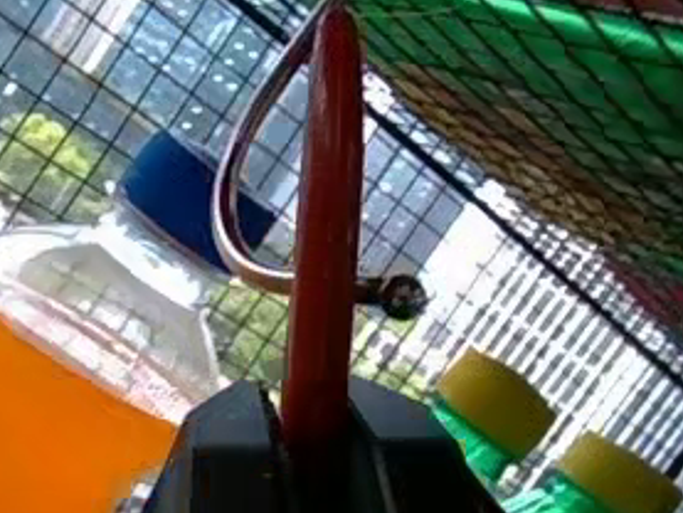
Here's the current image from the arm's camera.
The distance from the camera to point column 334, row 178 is 8.5 cm.
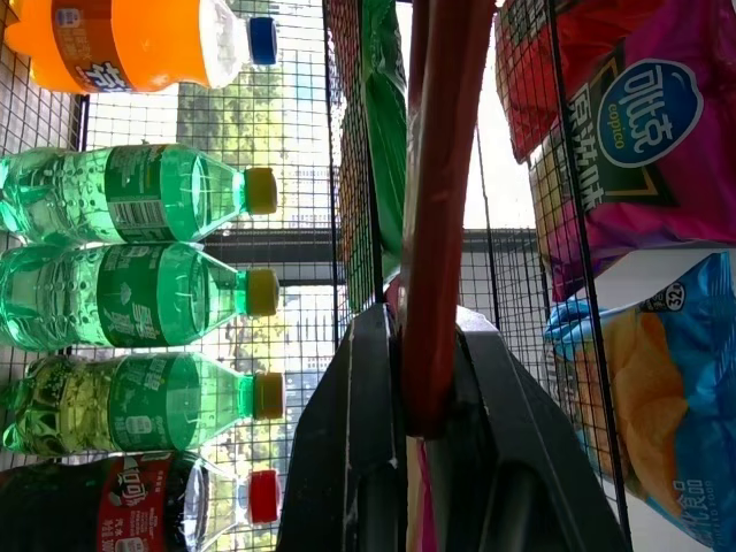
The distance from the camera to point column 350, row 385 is 6.9 cm.
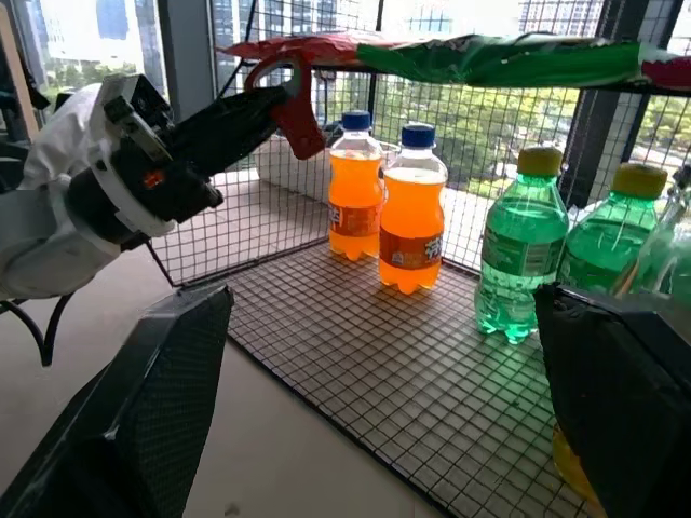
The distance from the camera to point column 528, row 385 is 29.0 cm.
